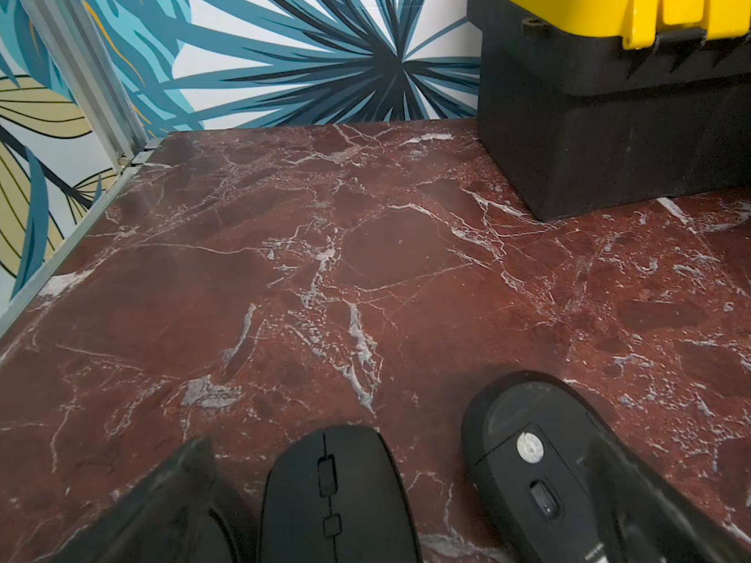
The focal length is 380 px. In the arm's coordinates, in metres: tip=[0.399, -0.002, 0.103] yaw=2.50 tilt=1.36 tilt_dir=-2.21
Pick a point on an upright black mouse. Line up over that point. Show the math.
Upright black mouse: at (337, 498)
Where the gripper would land: (400, 537)
Error right in the picture ≈ -0.025 m
Error up in the picture ≈ 0.013 m
Picture right, in the arm's axes = (cos(yaw), sin(yaw)) = (cos(2.50), sin(2.50)) = (-0.801, 0.598)
Picture up, in the arm's axes = (-sin(yaw), cos(yaw)) = (-0.598, -0.801)
Move = error right × picture right + error up × picture up = -0.025 × (-0.801, 0.598) + 0.013 × (-0.598, -0.801) = (0.012, -0.025) m
Target = tip + move = (0.399, -0.002) + (0.012, -0.025) = (0.411, -0.027) m
Distance to move = √(0.012² + (-0.025)²) = 0.028 m
Lined up before the move (within 0.02 m)? 0.028 ≥ 0.02, so no
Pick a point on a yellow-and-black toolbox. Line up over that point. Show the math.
Yellow-and-black toolbox: at (682, 11)
Where the gripper would land: (400, 537)
Error right in the picture ≈ 0.138 m
Error up in the picture ≈ 0.164 m
Picture right, in the arm's axes = (cos(yaw), sin(yaw)) = (cos(2.50), sin(2.50)) = (-0.801, 0.598)
Picture up, in the arm's axes = (-sin(yaw), cos(yaw)) = (-0.598, -0.801)
Move = error right × picture right + error up × picture up = 0.138 × (-0.801, 0.598) + 0.164 × (-0.598, -0.801) = (-0.209, -0.049) m
Target = tip + move = (0.399, -0.002) + (-0.209, -0.049) = (0.190, -0.051) m
Distance to move = √((-0.209)² + (-0.049)²) = 0.215 m
Lined up before the move (within 0.02 m)? 0.215 ≥ 0.02, so no
